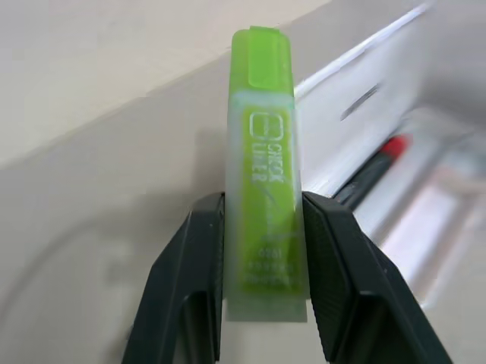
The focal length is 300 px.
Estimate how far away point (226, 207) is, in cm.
8.9
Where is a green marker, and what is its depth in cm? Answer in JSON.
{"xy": [266, 261], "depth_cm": 8.3}
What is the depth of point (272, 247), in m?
0.08
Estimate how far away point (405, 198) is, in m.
0.24
